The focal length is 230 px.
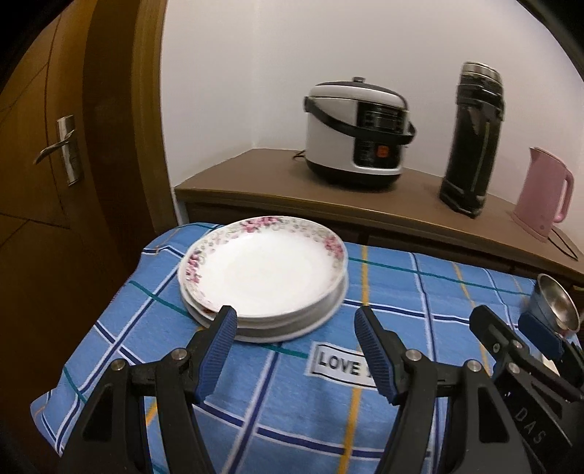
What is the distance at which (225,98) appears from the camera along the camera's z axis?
1.515 feet

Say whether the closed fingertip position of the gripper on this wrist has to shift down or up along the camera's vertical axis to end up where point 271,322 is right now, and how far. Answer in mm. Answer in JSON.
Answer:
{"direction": "down", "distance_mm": 23}

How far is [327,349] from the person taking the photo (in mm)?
191

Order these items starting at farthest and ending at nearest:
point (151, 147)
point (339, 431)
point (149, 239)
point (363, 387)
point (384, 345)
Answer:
point (149, 239) > point (151, 147) > point (363, 387) > point (339, 431) > point (384, 345)

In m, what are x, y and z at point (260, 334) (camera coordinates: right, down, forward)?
(-0.030, 0.075, 0.188)

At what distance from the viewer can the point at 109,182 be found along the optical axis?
0.331 meters

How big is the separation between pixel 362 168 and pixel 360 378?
32.4 centimetres

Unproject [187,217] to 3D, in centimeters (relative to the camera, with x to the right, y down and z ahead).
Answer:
(-23.0, -7.2, 44.5)

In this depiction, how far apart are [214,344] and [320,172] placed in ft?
1.259

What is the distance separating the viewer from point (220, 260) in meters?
0.270

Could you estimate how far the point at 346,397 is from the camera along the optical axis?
0.500 feet

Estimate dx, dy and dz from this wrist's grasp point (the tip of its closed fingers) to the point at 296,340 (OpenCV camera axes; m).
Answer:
(0.003, 0.050, 0.069)

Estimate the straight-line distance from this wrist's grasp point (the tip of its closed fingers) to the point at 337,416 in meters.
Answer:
0.103

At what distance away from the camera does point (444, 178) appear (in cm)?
39.7

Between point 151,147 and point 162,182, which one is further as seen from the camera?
point 162,182

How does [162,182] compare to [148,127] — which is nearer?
[148,127]

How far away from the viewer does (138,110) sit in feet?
0.792

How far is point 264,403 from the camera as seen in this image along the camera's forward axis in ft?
0.482

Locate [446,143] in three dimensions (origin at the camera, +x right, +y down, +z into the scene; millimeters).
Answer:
(484, -339, 531)

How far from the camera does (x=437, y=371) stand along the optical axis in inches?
2.37

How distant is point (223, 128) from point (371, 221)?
17.51 inches

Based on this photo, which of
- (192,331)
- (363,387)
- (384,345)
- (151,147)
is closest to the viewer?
(384,345)

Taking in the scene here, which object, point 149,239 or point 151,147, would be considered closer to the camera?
point 151,147

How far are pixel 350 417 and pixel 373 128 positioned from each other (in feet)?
1.290

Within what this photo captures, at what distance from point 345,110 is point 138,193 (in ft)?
1.268

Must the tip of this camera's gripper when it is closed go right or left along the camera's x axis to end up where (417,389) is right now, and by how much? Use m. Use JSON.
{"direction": "right", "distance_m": 0.041}

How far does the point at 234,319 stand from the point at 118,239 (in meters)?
0.512
